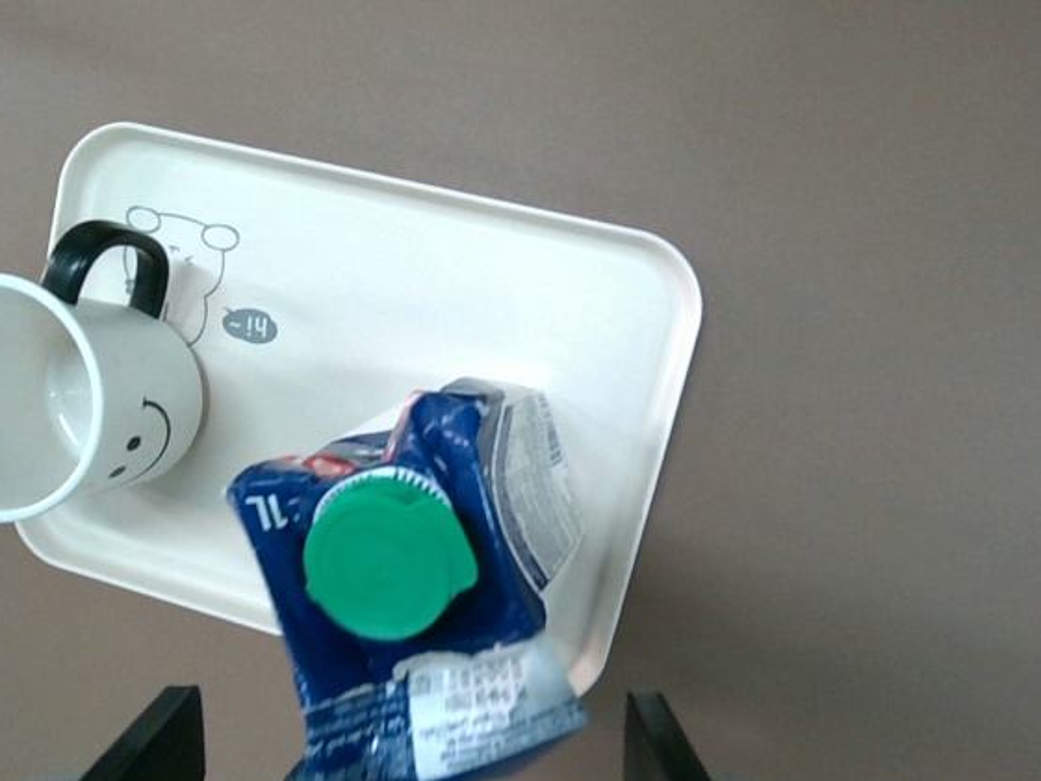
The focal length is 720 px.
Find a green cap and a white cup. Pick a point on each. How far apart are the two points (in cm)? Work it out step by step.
Green cap: at (386, 555), depth ≈ 14.0 cm
White cup: at (28, 397), depth ≈ 33.8 cm
Gap across the image ≈ 19.8 cm
Depth gap = 33.8 − 14.0 = 19.8 cm
Distance = √(gap across the image² + depth gap²) = √(19.8² + 19.8²) = 28.0 cm
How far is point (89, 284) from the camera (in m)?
0.359
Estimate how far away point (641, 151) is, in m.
0.317
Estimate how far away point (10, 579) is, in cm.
38.3
